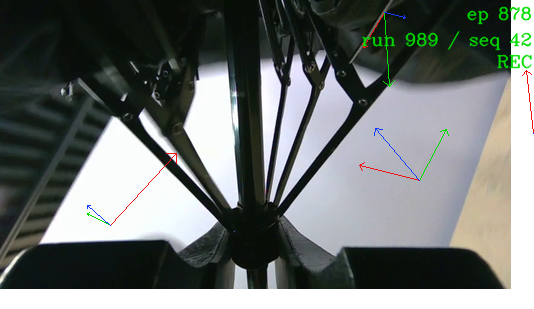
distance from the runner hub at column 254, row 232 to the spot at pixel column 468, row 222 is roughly 0.696 m
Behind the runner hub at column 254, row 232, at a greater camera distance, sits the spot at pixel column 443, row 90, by 0.572 m.
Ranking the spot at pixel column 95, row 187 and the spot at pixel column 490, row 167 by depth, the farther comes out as the spot at pixel column 95, row 187.
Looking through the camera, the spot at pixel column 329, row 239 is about 0.651 m away.
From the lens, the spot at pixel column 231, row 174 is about 0.678 m away.
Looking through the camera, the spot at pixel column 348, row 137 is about 0.681 m away.
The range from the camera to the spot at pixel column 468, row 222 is 0.586 m.
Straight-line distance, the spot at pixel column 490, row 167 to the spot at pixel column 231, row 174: 0.620 m.
